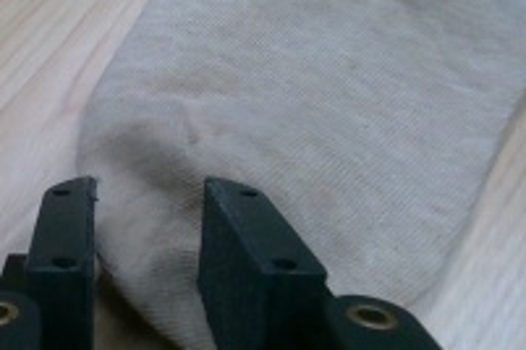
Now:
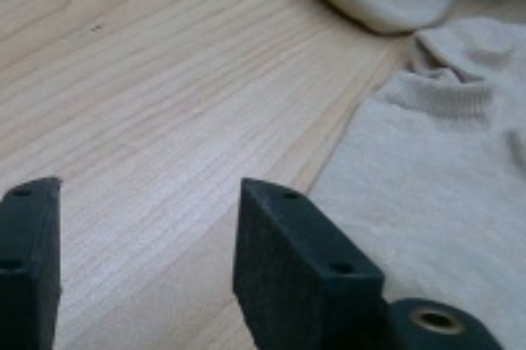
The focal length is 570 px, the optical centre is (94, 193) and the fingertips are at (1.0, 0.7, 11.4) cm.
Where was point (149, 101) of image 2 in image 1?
out of view
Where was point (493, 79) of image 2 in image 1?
out of view
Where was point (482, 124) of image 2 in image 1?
out of view
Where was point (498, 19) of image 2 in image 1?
out of view
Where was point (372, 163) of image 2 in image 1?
[199, 7]
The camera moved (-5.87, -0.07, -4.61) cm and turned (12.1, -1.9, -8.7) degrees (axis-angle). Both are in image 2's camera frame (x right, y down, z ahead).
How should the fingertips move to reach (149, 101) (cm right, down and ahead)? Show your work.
In image 1: out of view, so can't triangulate
Depth by eye ≈ 20.9 cm
Right of the camera = (x - centre x) × depth / focal length = (149 - 94) × 20.9 / 570 = 2.0 cm
Down from the camera = (y - centre y) × depth / focal length = (101 - 193) × 20.9 / 570 = -3.4 cm
From the fingertips = (right, down, depth) - fingertips = (2.0, -3.4, 20.9) - (1.0, 0.7, 11.4) = (1.0, -4.1, 9.5) cm
Between the fingers? no
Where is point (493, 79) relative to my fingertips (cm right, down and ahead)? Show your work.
In image 1: out of view, so can't triangulate
Depth by eye ≈ 20.4 cm
Right of the camera = (x - centre x) × depth / focal length = (493 - 94) × 20.4 / 570 = 14.3 cm
Down from the camera = (y - centre y) × depth / focal length = (79 - 193) × 20.4 / 570 = -4.1 cm
From the fingertips = (right, down, depth) - fingertips = (14.3, -4.1, 20.4) - (1.0, 0.7, 11.4) = (13.3, -4.8, 9.0) cm
Between the fingers? no
